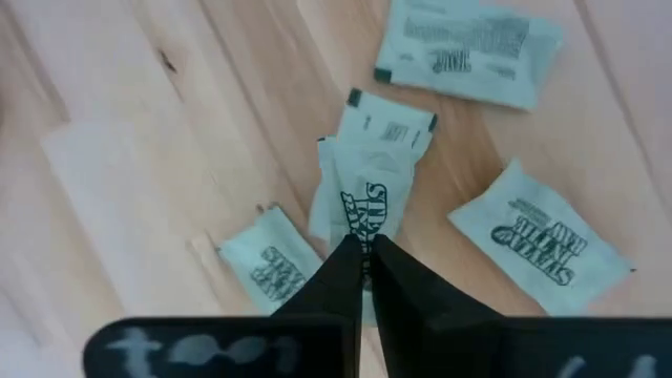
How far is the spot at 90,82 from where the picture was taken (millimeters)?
Its depth is about 140 mm.
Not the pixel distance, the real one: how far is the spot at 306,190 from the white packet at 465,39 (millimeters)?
78 mm
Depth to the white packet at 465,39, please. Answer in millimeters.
Somewhere near 116 mm.
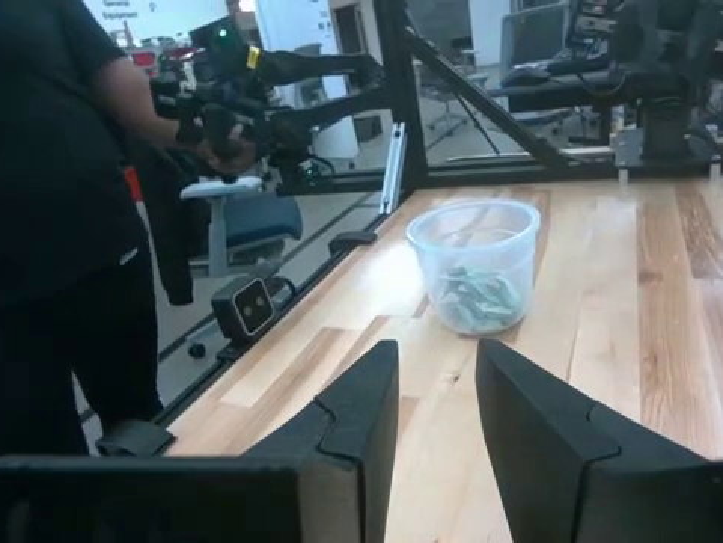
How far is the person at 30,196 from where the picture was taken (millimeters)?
Its depth is about 557 mm.
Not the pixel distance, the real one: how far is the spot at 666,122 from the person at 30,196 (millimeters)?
768 mm
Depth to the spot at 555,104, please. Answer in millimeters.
Somewhere near 1169 mm.
